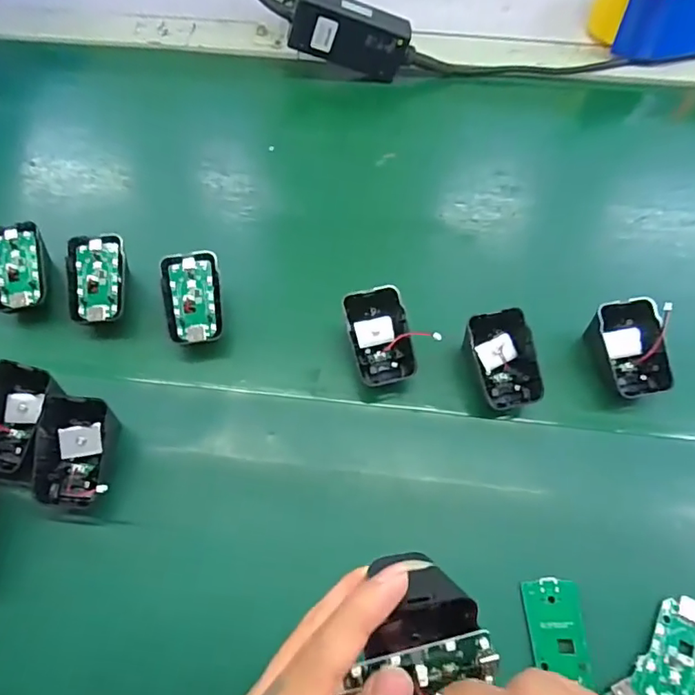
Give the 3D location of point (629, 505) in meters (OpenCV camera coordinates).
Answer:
(0.181, 0.103, 0.347)

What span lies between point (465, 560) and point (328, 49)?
1.609 feet

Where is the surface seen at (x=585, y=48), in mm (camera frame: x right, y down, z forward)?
(263, -332, 626)

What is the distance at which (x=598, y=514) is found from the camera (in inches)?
13.59

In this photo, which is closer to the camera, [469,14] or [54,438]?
[54,438]

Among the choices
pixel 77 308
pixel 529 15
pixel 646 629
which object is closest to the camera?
pixel 646 629

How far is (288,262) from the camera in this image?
76.5 cm

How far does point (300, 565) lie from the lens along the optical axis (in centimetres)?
34.1

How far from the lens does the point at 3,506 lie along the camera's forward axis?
1.093ft

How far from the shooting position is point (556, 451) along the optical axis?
1.218 ft

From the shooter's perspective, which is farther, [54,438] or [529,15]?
[529,15]

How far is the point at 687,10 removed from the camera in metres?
0.579

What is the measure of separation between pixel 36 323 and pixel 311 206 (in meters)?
0.416

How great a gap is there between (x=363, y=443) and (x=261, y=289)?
442mm

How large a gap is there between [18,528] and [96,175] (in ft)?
1.083

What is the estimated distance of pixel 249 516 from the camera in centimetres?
35.0

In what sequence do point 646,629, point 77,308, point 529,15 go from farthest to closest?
1. point 529,15
2. point 77,308
3. point 646,629

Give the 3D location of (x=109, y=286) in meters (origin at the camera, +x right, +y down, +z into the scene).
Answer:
(-0.185, -0.047, 0.408)

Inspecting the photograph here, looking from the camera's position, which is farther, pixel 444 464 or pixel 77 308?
pixel 77 308

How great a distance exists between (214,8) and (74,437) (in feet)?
1.978

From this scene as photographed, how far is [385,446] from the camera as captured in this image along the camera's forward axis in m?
0.363

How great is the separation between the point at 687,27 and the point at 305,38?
1.301 feet

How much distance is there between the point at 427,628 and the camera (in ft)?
0.714
